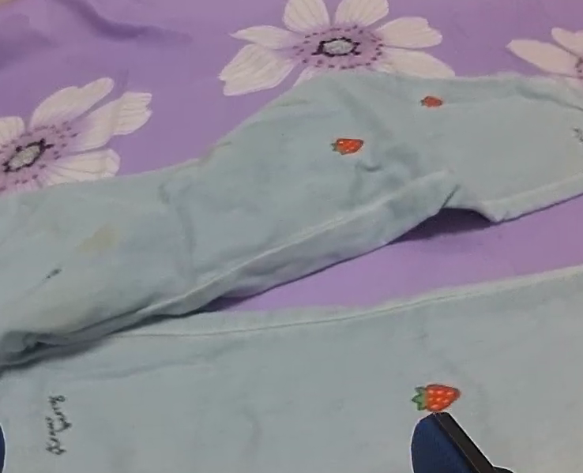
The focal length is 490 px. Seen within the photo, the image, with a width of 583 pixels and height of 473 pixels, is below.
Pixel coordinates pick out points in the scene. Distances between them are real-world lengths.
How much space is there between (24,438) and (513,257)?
28.8 cm

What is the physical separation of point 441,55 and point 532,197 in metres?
0.212

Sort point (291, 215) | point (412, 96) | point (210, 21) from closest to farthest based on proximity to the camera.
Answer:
1. point (291, 215)
2. point (412, 96)
3. point (210, 21)

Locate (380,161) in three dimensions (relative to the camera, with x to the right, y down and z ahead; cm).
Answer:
(5.3, -4.4, 28.3)

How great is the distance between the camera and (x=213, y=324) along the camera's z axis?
252mm

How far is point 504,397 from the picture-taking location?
209 millimetres

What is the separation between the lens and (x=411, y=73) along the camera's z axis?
0.427m

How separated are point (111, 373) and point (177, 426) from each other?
0.050 metres

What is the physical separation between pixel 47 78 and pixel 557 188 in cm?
54.0

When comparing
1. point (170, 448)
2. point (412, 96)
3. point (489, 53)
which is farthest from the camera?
point (489, 53)

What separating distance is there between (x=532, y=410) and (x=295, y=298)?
13.8cm

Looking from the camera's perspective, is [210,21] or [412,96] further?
[210,21]

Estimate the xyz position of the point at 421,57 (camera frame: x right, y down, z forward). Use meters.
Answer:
(0.132, -0.176, 0.449)

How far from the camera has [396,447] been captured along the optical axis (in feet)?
0.642

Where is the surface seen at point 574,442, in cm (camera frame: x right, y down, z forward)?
(13.8, 9.1, 18.7)

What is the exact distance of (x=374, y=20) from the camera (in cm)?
51.8

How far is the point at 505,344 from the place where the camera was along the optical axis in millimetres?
229

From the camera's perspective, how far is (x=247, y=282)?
0.841 feet

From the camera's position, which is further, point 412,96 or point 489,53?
point 489,53

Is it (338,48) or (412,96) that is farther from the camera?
(338,48)

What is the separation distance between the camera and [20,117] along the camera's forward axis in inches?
18.16

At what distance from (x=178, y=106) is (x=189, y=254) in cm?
22.3

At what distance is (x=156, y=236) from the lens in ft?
0.800
